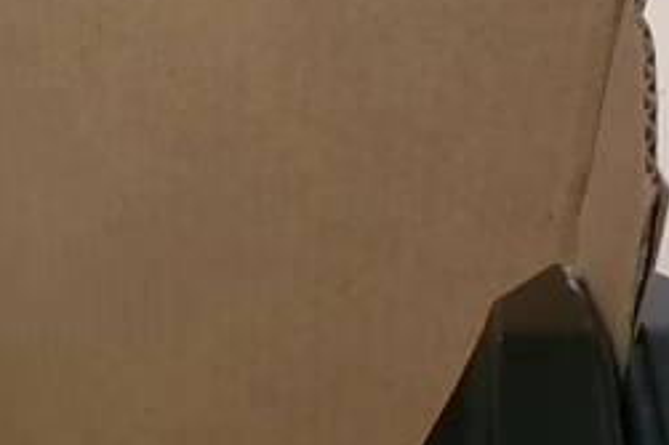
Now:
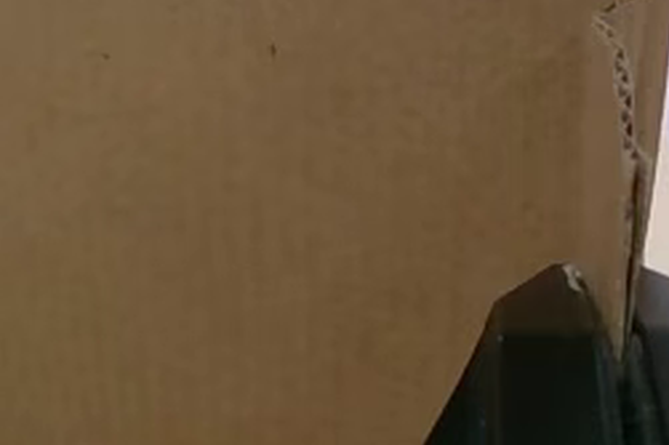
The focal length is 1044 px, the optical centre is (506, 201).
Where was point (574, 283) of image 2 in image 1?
on the gripper
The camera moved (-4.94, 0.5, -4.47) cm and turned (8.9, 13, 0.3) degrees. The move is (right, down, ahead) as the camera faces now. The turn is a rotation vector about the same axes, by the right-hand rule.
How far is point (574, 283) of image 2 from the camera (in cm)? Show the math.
In image 1: it moves with the camera, so can't triangulate
Estimated depth ≈ 8.8 cm
